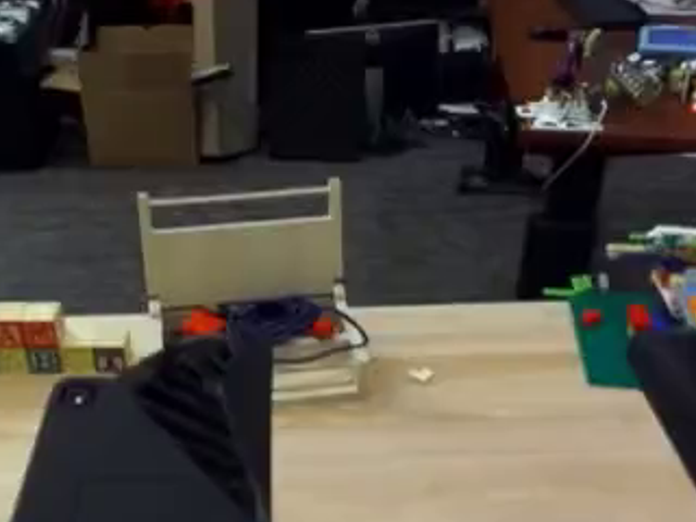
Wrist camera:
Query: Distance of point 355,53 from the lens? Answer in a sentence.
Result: The range from the camera to point 355,53 is 3.25 metres.
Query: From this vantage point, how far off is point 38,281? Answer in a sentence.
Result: As far as I can tell, point 38,281 is 2.48 metres from the camera.
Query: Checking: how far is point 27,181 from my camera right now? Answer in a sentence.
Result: The depth of point 27,181 is 3.15 metres.
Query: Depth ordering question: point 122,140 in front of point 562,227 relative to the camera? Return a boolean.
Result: False
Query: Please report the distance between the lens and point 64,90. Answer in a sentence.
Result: From where the picture was taken, point 64,90 is about 3.24 metres away.
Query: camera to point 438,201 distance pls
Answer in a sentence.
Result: From where the picture was taken, point 438,201 is about 3.06 metres away.
